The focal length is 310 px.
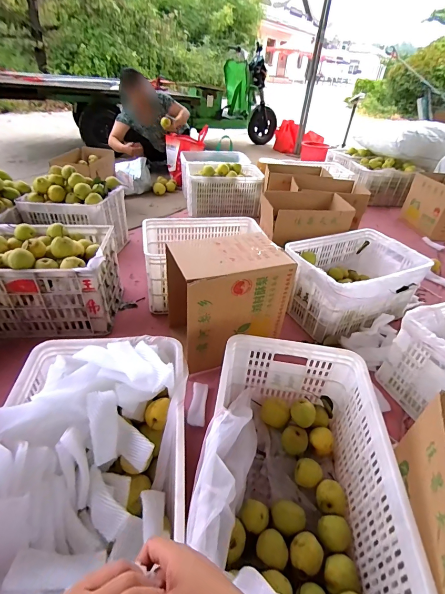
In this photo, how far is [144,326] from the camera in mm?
1228

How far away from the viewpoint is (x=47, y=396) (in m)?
0.624

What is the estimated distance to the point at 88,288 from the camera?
1031 millimetres

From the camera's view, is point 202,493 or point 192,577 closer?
point 192,577

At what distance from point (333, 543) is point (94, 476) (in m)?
0.527

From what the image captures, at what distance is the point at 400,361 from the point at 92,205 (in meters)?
1.363

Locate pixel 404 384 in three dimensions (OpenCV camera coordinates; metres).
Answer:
(0.588, 0.282, 0.984)

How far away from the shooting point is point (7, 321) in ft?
3.588

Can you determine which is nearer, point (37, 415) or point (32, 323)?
point (37, 415)

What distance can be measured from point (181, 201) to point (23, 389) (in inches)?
74.84

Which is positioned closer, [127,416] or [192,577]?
[192,577]

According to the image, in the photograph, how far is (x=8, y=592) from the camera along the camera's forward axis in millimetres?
467

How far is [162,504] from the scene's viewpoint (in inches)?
24.66

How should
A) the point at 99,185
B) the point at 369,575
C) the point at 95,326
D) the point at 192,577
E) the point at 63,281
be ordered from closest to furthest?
the point at 192,577, the point at 369,575, the point at 63,281, the point at 95,326, the point at 99,185

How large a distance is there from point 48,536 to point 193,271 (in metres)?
0.631

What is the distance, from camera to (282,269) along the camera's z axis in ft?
3.025

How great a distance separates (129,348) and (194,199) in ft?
4.907

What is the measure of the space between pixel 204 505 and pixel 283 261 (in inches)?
25.96

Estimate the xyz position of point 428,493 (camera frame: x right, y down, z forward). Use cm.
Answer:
(37.1, 35.2, 54.8)

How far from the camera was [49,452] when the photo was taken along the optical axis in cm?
58.4

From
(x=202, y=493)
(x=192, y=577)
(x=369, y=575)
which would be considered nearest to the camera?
(x=192, y=577)

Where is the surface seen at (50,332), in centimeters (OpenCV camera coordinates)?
(-64.9, 13.4, 115.3)

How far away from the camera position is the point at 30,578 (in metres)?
0.487
